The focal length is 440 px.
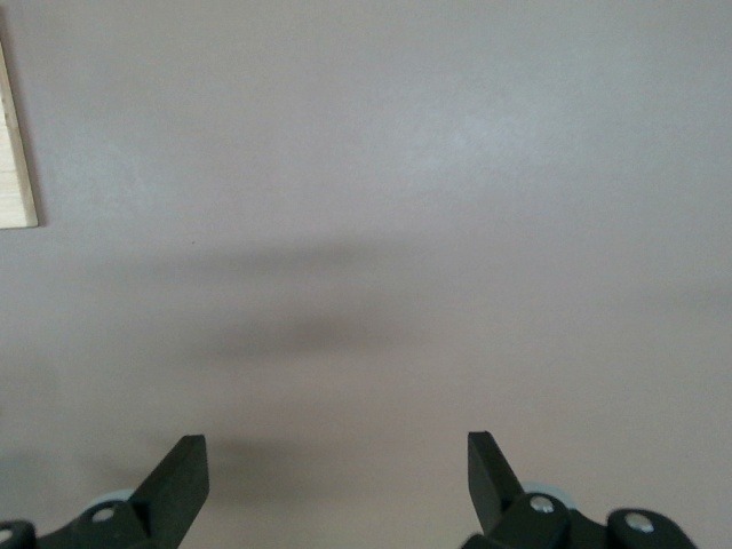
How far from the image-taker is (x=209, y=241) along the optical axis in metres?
0.51

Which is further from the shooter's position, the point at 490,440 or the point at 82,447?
the point at 82,447

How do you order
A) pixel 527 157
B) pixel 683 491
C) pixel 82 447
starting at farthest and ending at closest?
1. pixel 82 447
2. pixel 683 491
3. pixel 527 157

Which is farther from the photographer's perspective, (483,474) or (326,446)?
(326,446)

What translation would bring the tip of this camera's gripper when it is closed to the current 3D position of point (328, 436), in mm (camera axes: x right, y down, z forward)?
(-39, 140, 388)

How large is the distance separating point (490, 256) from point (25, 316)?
570 millimetres

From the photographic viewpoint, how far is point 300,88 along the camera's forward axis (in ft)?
1.55

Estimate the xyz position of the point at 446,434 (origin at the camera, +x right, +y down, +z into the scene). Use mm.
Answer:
(96, 193, 541)

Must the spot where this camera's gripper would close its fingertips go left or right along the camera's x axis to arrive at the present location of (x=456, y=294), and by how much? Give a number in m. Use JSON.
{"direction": "right", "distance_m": 0.112}

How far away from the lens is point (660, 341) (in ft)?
1.65

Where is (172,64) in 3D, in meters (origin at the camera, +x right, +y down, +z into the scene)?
(-0.213, -0.230, 0.477)

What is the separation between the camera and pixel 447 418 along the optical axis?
1.761 ft

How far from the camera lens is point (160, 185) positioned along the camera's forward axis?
1.651 ft

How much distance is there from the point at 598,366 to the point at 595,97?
298 millimetres

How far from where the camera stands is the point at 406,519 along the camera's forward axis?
568 mm

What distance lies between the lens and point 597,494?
21.45 inches

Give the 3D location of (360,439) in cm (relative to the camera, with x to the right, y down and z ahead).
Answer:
(-1.0, 20.4, 55.0)

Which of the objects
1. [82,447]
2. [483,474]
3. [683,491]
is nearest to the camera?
[483,474]

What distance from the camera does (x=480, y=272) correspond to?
1.640 ft

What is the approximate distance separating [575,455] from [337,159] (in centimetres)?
45.3

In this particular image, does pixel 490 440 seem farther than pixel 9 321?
No

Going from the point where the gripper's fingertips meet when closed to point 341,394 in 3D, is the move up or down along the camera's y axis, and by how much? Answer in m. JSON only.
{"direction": "down", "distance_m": 0.084}

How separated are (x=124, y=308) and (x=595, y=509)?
635mm

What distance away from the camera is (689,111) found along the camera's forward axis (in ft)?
1.49

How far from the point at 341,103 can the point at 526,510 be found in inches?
17.62

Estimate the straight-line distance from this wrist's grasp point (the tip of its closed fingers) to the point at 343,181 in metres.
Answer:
0.36

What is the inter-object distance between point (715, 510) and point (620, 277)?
324 mm
